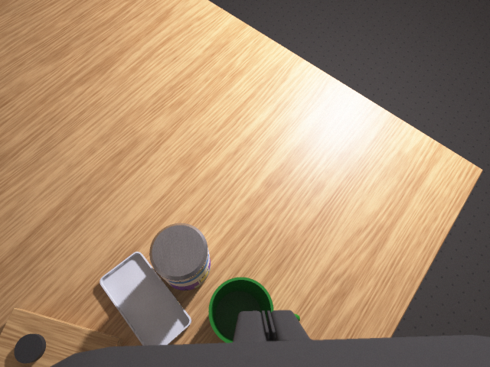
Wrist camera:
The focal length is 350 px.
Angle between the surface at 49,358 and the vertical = 90°
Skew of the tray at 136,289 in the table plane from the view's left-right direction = 49°
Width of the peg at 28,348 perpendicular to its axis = 3.5 cm
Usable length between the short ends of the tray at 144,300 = 13.4 cm
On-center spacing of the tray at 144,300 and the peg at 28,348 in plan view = 15.2 cm
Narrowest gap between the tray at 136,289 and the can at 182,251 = 0.4 cm
